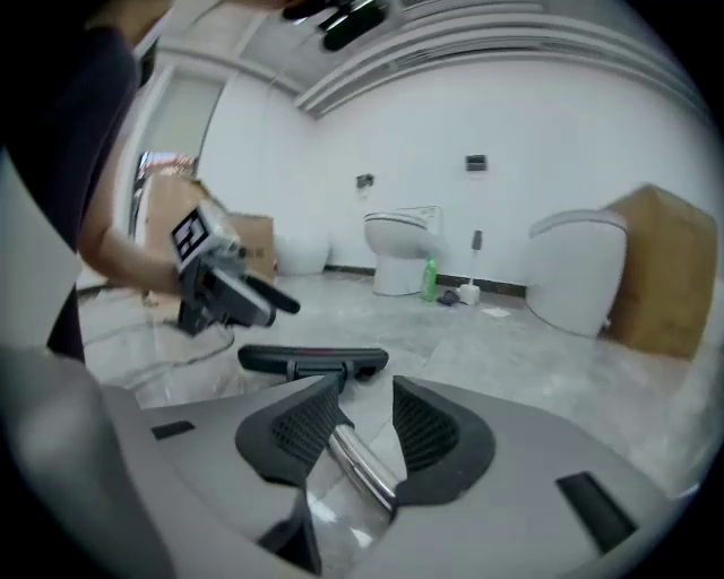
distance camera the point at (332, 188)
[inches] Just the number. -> 80.1
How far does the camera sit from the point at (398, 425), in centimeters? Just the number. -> 9.4
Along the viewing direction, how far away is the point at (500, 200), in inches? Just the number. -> 41.4
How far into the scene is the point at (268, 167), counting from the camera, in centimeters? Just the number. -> 179.2
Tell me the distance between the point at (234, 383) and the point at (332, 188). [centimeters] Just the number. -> 235.1
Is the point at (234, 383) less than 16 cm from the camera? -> No
